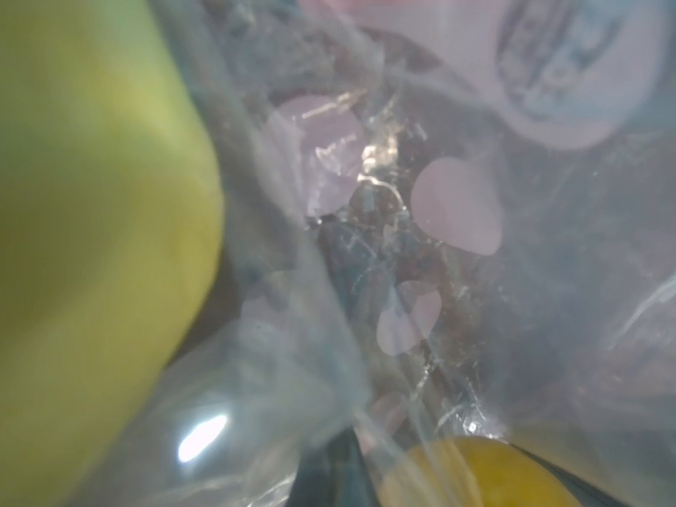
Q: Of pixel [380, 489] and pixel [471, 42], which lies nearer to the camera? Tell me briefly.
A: pixel [471, 42]
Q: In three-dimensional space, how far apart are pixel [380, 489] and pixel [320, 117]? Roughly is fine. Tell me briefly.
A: Approximately 10 centimetres.
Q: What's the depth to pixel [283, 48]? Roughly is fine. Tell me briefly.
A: Roughly 6 centimetres.
